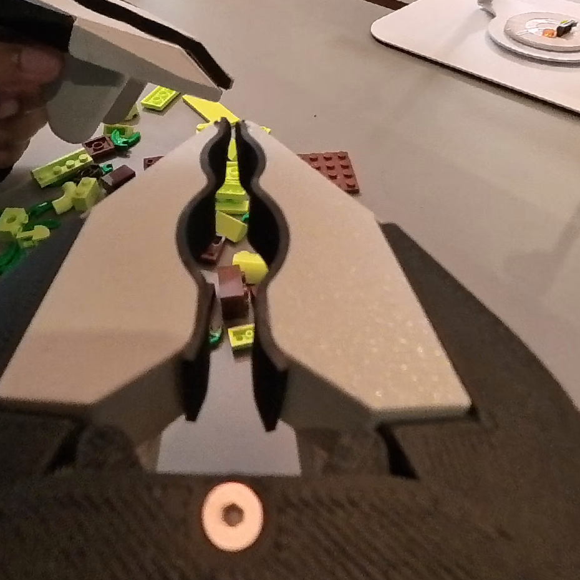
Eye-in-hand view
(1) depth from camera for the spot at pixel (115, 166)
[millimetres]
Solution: 275
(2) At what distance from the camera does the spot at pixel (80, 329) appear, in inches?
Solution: 3
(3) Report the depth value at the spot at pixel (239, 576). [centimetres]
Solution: 5
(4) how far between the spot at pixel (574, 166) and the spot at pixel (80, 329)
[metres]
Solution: 0.29
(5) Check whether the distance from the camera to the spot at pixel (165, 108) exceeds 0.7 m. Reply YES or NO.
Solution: NO
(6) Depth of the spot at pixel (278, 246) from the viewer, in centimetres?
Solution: 10
